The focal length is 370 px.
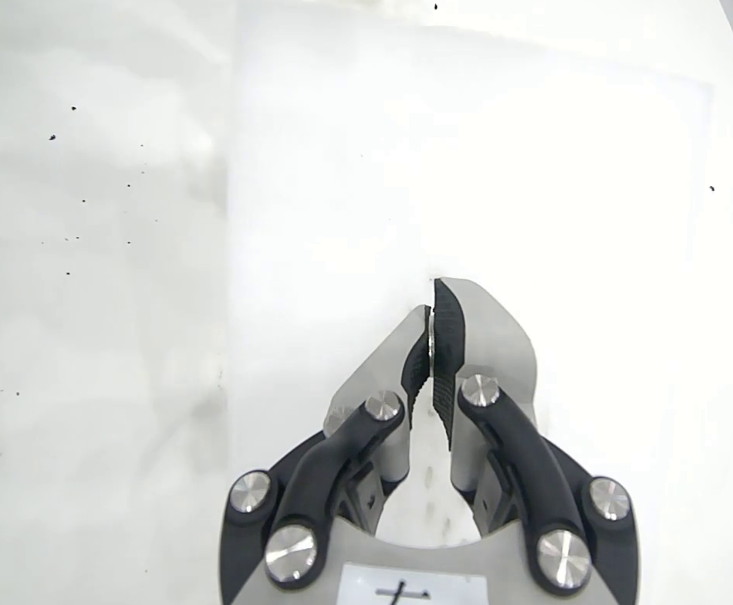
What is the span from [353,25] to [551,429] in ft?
0.934

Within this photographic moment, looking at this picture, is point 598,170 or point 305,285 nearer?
point 305,285

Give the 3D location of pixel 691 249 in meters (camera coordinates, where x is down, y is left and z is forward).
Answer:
(-0.037, -0.224, 0.222)

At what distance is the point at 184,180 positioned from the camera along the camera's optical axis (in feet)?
0.702

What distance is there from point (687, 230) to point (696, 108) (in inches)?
4.50

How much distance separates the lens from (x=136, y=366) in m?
0.191

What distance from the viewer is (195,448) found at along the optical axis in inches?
7.20

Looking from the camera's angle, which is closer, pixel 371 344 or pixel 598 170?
pixel 371 344

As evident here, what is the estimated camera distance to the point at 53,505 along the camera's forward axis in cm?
17.6

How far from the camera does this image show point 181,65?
0.231 m

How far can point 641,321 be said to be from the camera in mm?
208

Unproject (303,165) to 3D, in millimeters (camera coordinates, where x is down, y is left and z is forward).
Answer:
(-81, 35, 219)

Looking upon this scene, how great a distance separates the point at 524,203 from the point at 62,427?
0.277m

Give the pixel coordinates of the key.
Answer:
[432,343]

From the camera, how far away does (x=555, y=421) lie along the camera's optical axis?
191 millimetres

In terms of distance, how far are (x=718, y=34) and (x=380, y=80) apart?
32.4 cm

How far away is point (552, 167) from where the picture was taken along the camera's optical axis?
0.751 ft

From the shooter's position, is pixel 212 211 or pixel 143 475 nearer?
pixel 143 475
